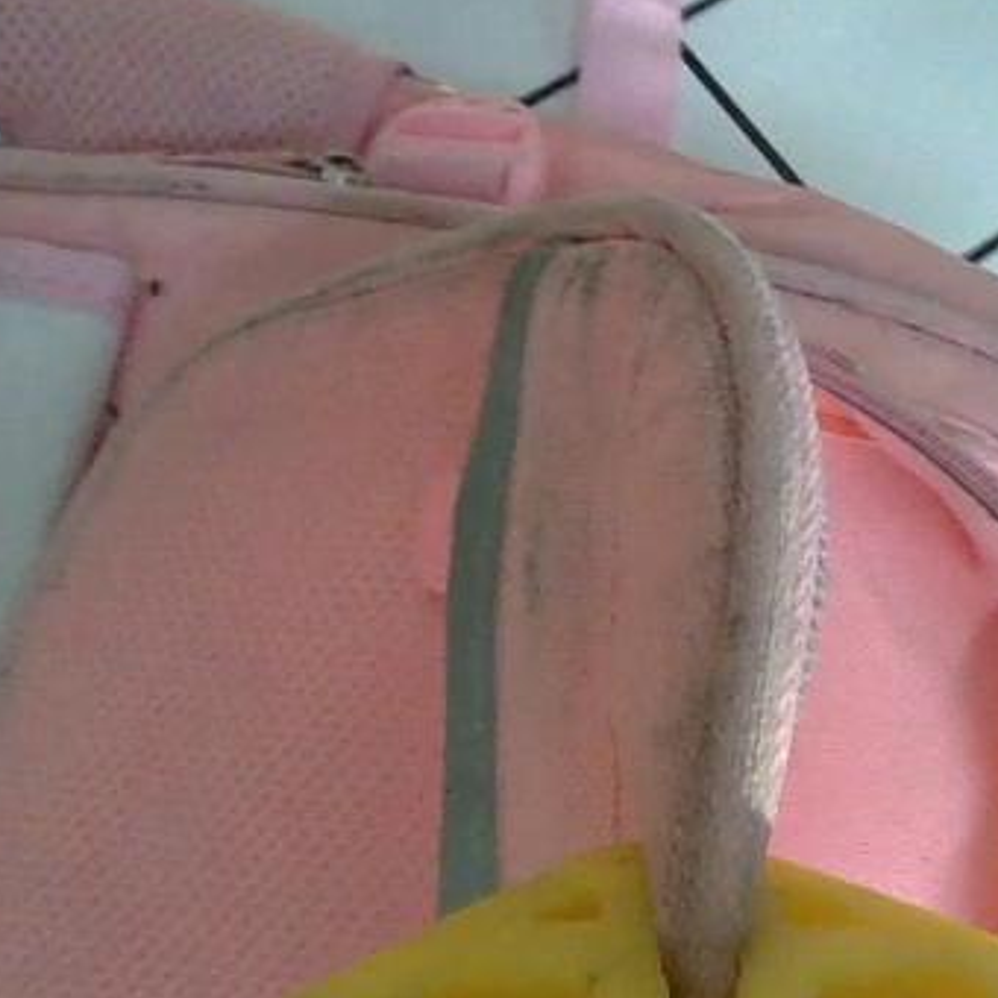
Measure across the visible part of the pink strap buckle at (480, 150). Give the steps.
True size ≈ 3.4 cm
Edge pixels: (374, 135), (545, 160)
Apparent size = √((545 − 374)² + (160 − 135)²) = 173 px
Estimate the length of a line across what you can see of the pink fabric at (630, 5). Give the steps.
True size ≈ 2.4 cm
Edge pixels: (592, 2), (680, 9)
Apparent size = √((680 − 592)² + (9 − 2)²) = 88 px
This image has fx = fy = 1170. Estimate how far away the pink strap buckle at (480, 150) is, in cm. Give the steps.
Distance = focal length × true size / apparent size = 1170 × 3.4 / 173 = 23.0 cm
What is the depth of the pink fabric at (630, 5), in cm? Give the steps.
Distance = focal length × true size / apparent size = 1170 × 2.4 / 88 = 31.9 cm
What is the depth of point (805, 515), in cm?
9.0
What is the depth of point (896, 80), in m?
0.312
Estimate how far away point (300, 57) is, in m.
0.237
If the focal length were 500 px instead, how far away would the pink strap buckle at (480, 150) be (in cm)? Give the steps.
Distance = focal length × true size / apparent size = 500 × 3.4 / 173 = 9.8 cm
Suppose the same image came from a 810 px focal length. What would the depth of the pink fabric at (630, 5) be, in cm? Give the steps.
Distance = focal length × true size / apparent size = 810 × 2.4 / 88 = 22.1 cm
